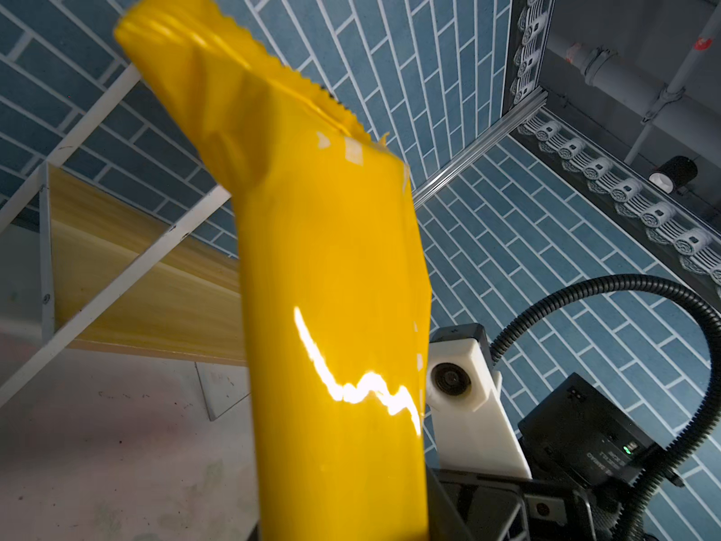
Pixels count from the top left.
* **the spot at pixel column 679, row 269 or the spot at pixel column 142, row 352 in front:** spot at pixel column 142, row 352
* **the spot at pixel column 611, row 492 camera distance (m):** 0.17
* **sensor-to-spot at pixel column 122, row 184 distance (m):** 0.48
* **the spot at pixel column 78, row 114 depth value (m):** 0.40
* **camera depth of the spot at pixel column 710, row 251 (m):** 0.62
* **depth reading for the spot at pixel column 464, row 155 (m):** 0.87
